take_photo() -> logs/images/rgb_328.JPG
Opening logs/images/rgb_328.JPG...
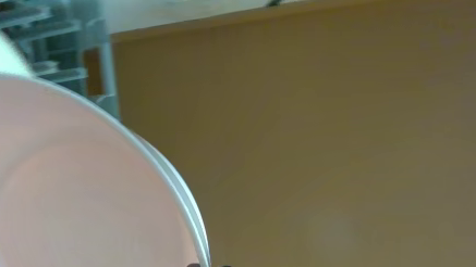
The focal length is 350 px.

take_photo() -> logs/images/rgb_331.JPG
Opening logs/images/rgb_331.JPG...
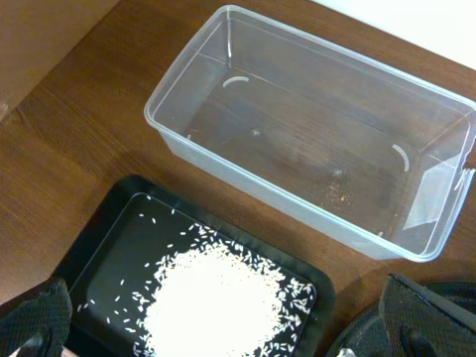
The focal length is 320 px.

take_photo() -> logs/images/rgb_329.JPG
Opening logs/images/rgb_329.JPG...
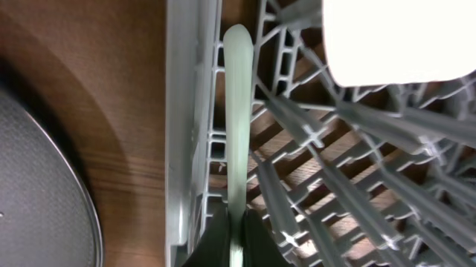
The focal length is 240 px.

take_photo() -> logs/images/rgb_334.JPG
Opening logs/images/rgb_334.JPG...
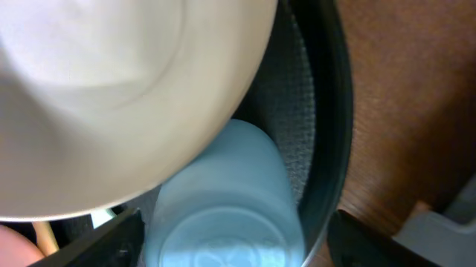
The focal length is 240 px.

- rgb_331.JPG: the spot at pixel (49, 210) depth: 0.40 metres.
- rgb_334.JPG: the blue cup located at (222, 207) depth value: 0.08 metres.
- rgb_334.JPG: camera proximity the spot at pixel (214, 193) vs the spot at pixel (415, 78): The spot at pixel (214, 193).
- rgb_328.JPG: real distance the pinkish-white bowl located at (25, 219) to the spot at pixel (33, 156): 0.03 metres.
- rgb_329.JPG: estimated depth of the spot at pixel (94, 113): 0.19 metres.
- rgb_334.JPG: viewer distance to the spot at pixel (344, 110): 0.14 metres.
